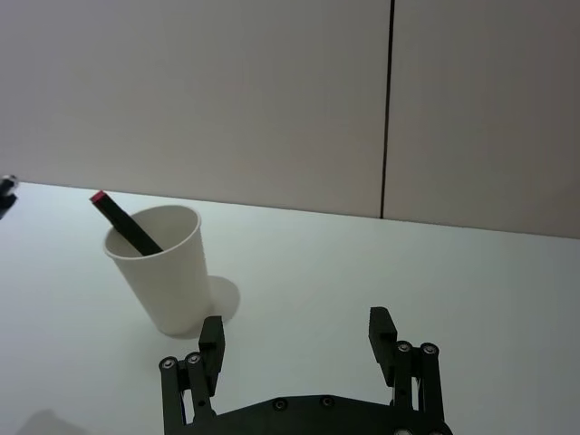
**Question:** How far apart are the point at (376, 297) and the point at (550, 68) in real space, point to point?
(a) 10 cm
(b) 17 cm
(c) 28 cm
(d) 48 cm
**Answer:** (c)

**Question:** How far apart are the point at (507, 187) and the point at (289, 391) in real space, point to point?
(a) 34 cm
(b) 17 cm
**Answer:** (a)

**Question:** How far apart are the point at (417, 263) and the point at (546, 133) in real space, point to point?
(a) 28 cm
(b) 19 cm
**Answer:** (b)

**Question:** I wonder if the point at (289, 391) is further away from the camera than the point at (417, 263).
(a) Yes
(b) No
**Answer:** (b)

